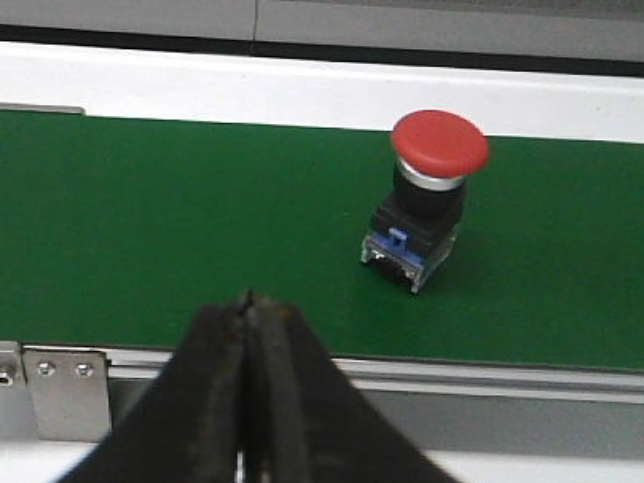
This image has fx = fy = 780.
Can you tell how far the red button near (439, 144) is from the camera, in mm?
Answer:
About 308 millimeters.
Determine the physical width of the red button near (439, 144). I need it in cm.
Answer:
About 3.7 centimeters.
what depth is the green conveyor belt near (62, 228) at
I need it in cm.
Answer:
The depth is 36.6 centimeters.
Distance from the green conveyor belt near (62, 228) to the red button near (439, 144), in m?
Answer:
About 0.175 meters.
